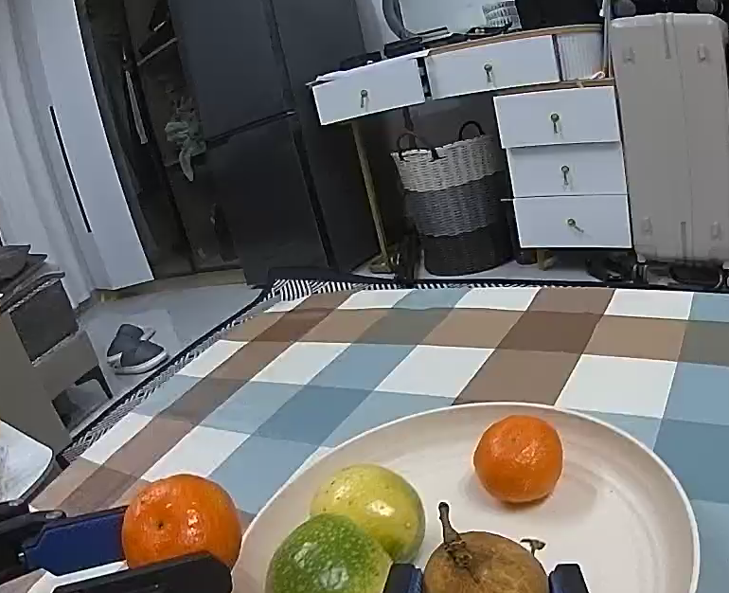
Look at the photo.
What distance is the spot at <684, 117> from the camera at? Use metres.
Around 1.29 m
Depth reading at the spot at <344, 452>? Use metres.
Around 0.30 m
What is the depth value of the spot at <273, 283>? Use metres.
Around 2.38 m
